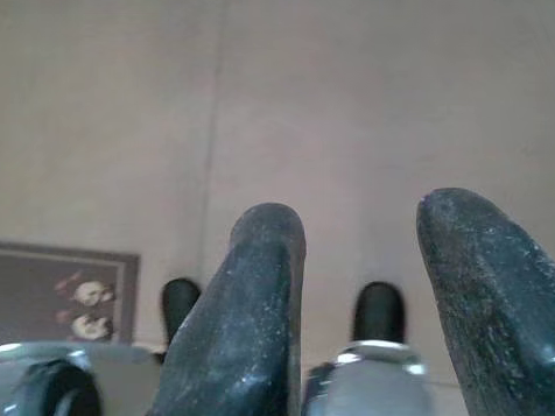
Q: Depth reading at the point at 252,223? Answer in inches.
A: 3 inches
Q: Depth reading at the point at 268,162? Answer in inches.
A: 27 inches
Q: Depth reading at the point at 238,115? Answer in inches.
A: 27 inches
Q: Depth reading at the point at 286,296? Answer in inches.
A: 3 inches
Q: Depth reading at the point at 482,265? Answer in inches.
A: 3 inches
